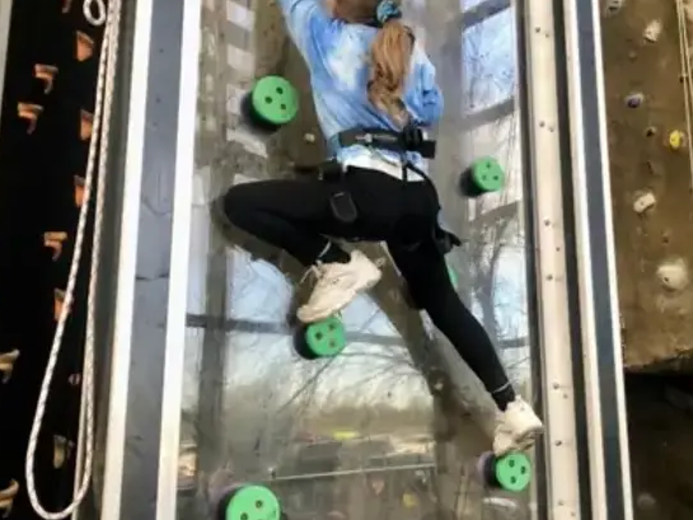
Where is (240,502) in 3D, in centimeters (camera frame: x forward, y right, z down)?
(108, -12, 27)

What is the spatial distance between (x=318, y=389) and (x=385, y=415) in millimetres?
126

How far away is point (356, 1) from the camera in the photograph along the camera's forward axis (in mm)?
1297

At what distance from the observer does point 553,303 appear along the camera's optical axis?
4.66 ft

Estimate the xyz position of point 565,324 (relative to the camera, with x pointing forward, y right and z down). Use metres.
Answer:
(1.42, 0.32, 0.10)

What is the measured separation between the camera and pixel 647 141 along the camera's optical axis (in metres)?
1.98

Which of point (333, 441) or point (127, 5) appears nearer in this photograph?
point (127, 5)

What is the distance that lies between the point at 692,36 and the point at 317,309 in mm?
1109

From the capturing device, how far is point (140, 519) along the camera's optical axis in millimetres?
947

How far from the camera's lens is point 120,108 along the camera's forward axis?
3.40 ft

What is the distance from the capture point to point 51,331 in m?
1.19

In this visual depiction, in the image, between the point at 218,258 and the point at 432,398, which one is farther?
the point at 432,398

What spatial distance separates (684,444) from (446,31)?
1045 mm

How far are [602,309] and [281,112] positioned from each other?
1.79 feet

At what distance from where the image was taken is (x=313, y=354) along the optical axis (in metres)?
1.29

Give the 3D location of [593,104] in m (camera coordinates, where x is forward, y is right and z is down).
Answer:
(1.47, 0.38, -0.24)

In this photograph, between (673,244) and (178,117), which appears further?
(673,244)

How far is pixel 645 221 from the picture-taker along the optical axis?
1.96m

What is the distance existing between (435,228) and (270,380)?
31 cm

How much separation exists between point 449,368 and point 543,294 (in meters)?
0.18

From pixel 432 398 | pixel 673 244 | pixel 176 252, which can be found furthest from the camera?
pixel 673 244

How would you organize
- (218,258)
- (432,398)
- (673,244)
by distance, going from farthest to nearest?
(673,244), (432,398), (218,258)

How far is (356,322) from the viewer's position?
1.36 metres
